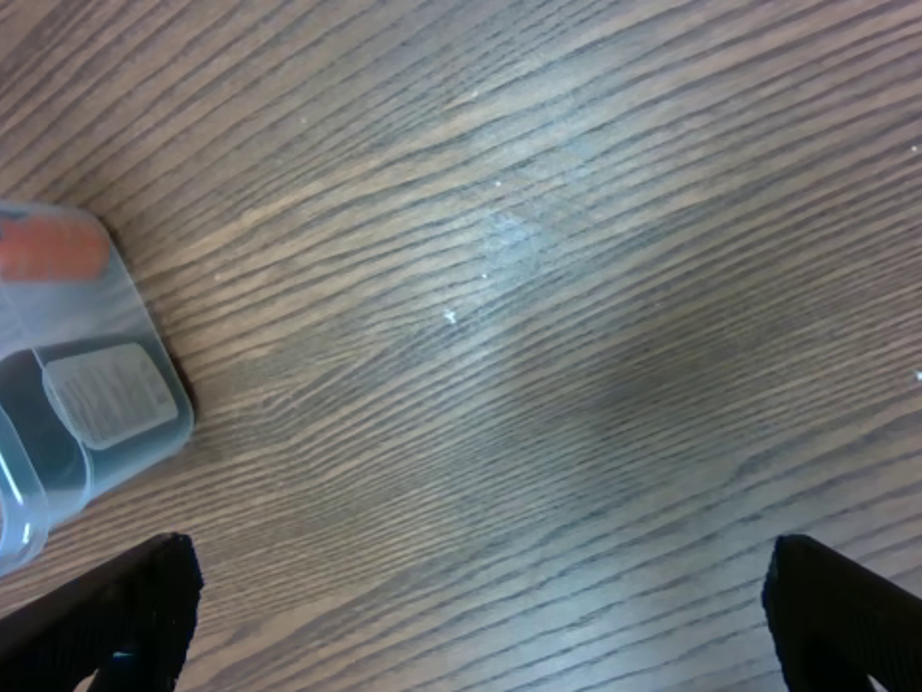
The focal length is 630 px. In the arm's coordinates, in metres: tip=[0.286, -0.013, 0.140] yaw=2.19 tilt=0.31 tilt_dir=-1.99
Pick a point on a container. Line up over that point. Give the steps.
Container: pixel (2, 300)
Going straight down, the gripper lands at: (537, 371)
Offset right in the image ≈ -0.169 m
Offset up in the image ≈ 0.031 m
Image right, in the arm's axes = (cos(yaw), sin(yaw)) = (cos(2.19), sin(2.19)) = (-0.580, 0.814)
Image up, in the arm's axes = (-sin(yaw), cos(yaw)) = (-0.814, -0.580)
Move = offset right · image right + offset up · image up = -0.169 · (-0.580, 0.814) + 0.031 · (-0.814, -0.580) = (0.073, -0.156) m
Goal = tip + move = (0.286, -0.013) + (0.073, -0.156) = (0.359, -0.169) m
Length of the move = √(0.073² + (-0.156)²) = 0.172 m
Already lined up (within 0.02 m)? 0.172 ≥ 0.02, so no
